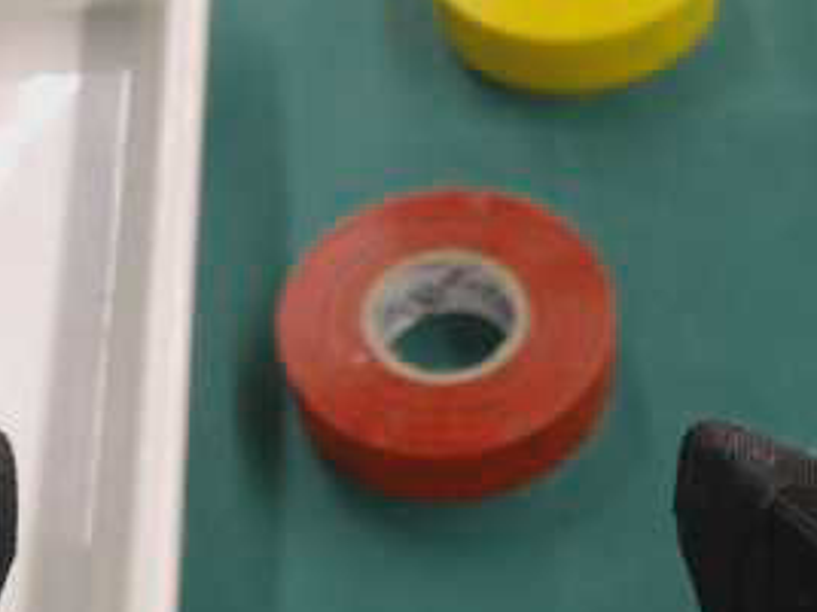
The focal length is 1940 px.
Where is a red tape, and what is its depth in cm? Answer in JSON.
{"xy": [419, 433], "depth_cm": 40.9}
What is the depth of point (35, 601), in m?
0.417
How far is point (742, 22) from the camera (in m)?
0.495
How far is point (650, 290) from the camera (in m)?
0.448
